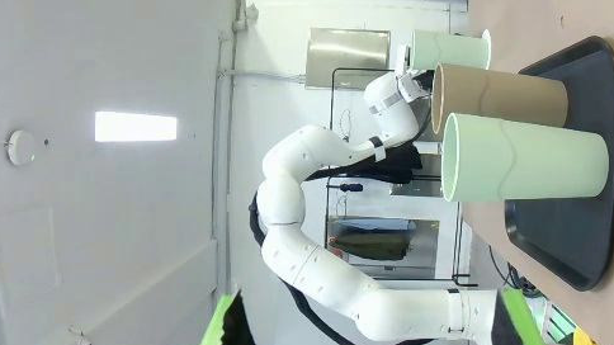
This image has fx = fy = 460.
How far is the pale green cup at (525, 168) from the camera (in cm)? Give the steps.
True size ≈ 7.1 cm
Endpoints: (525, 123), (525, 198)
Size in the image = 198 - 123 = 75 px
Distance = focal length * true size / size in the image = 460 * 7.1 / 75 = 43.5 cm
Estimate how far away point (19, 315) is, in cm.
160.2
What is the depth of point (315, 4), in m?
4.498
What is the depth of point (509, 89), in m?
0.507
